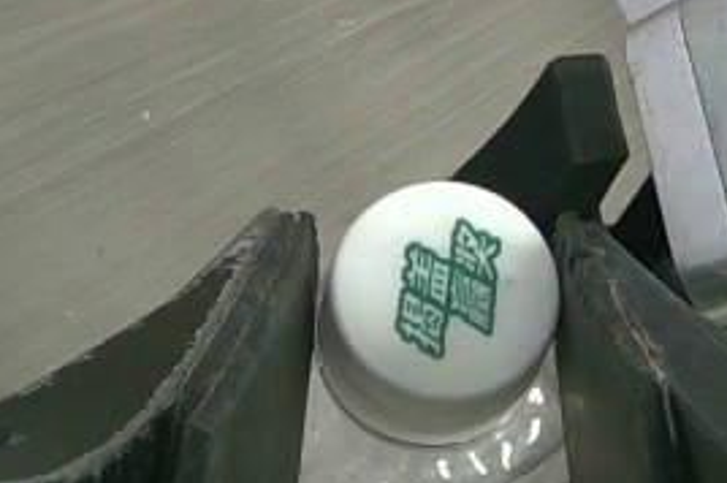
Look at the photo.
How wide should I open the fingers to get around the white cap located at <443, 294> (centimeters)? 2.8 cm
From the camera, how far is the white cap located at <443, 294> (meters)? 0.132 m
